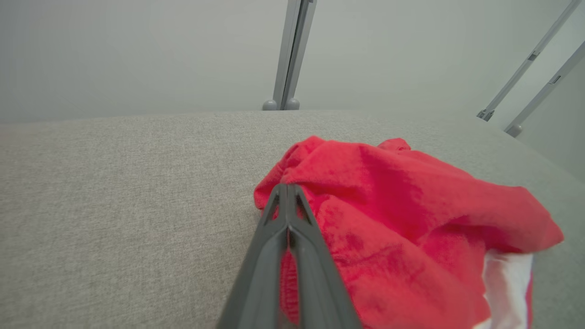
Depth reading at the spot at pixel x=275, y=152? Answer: approximately 0.234 metres
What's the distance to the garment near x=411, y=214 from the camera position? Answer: approximately 0.125 metres
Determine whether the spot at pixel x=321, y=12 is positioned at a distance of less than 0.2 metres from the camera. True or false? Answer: false
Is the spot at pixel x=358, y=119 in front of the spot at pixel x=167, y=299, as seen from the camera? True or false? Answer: false
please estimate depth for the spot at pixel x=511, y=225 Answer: approximately 0.135 metres
